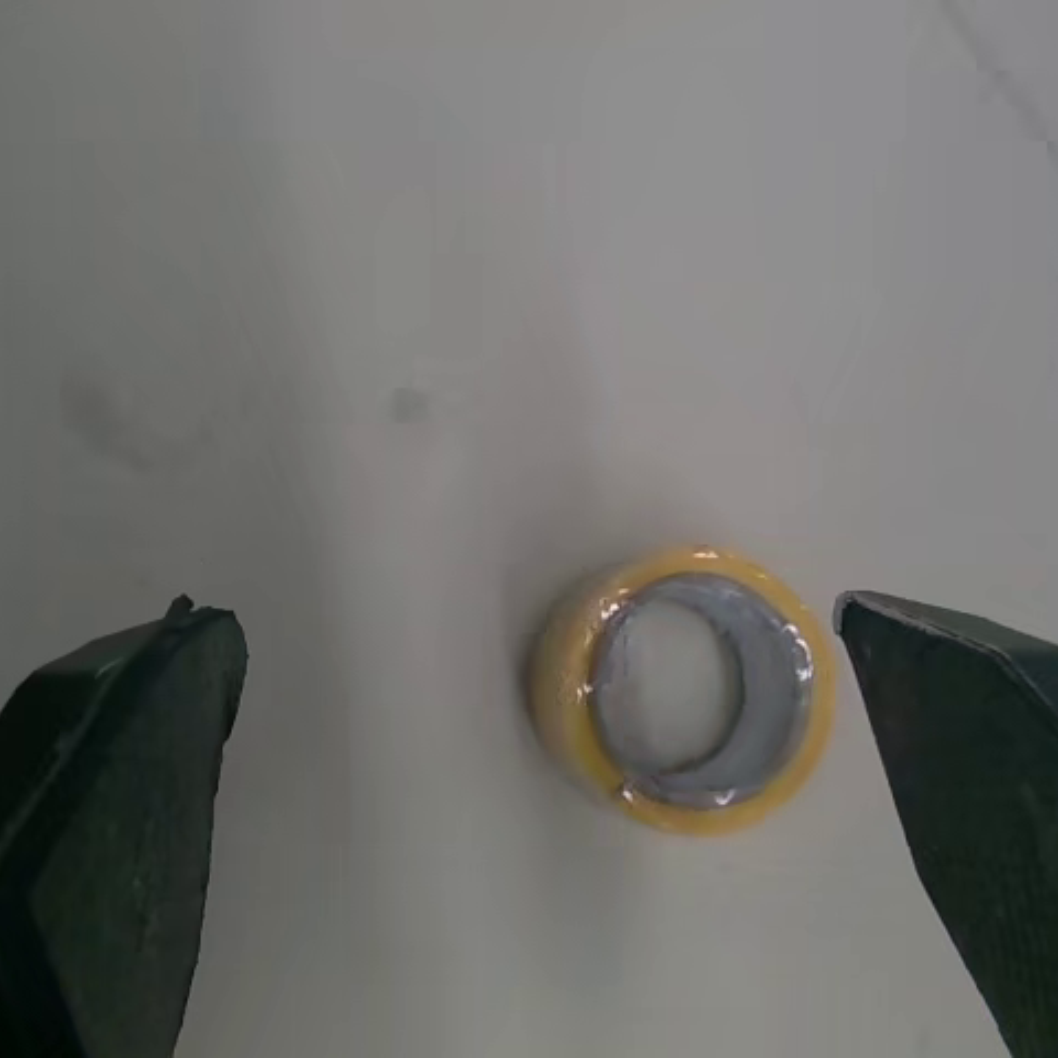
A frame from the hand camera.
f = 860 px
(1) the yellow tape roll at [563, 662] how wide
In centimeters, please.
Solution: Roughly 4.3 cm.
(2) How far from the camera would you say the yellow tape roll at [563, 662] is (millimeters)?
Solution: The yellow tape roll at [563, 662] sits about 127 mm away.
